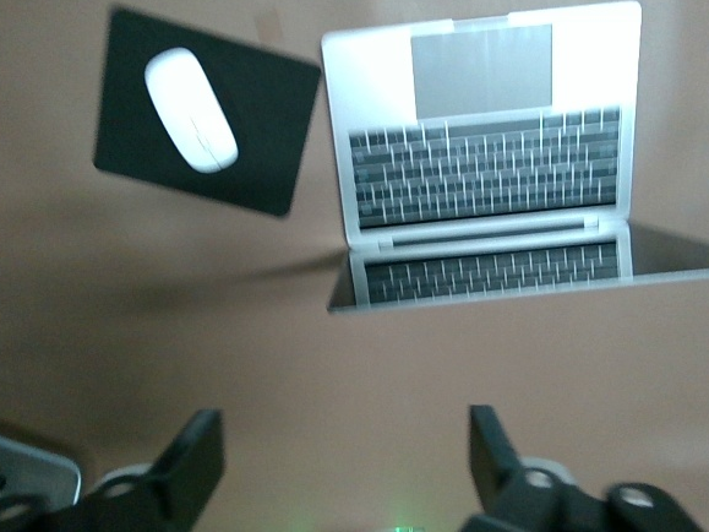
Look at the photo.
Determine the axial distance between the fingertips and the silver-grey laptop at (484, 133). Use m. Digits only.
0.323
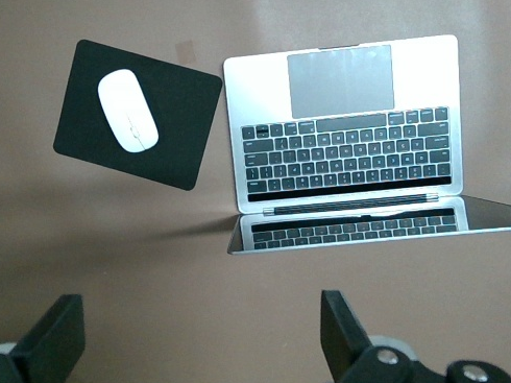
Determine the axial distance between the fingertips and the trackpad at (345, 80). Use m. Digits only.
0.374
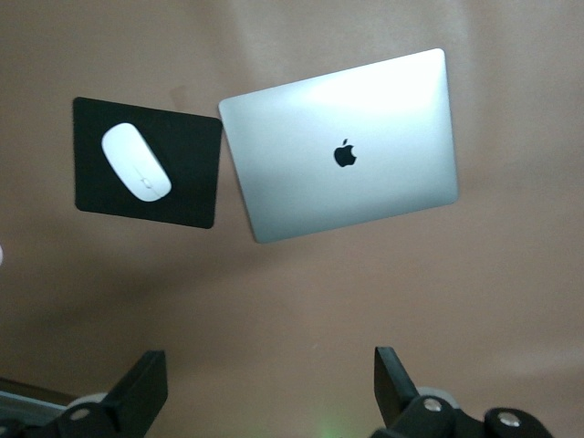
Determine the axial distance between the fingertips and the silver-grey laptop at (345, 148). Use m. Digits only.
0.338
